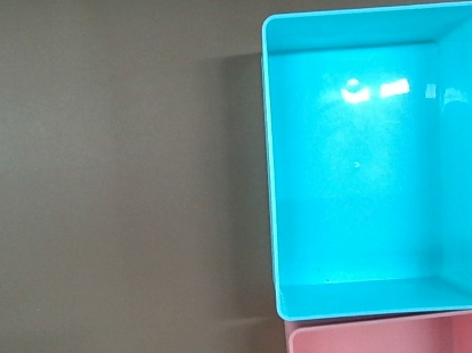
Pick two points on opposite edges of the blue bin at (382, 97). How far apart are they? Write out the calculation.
Physical size ~ 32.0 cm
Edge pixels: (379, 8), (394, 312)
Size in pixels = sqrt((394 - 379)**2 + (312 - 8)**2) = 304 px
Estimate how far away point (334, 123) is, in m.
0.55
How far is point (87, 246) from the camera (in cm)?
56.8
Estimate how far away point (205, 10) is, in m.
0.54
